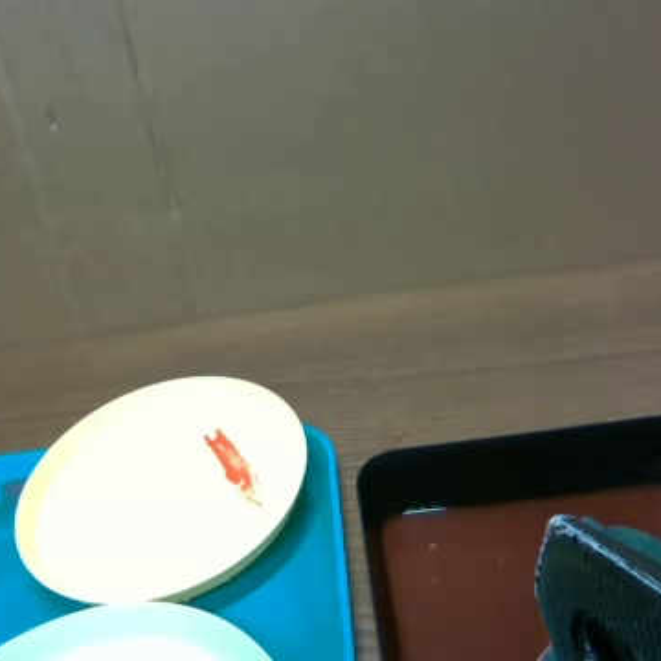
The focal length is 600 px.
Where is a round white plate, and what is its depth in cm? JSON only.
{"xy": [164, 487], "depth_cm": 39.6}
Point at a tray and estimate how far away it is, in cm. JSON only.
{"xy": [285, 599], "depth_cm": 30.4}
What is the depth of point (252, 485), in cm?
37.7
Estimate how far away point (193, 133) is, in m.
0.579
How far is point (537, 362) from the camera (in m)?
0.455
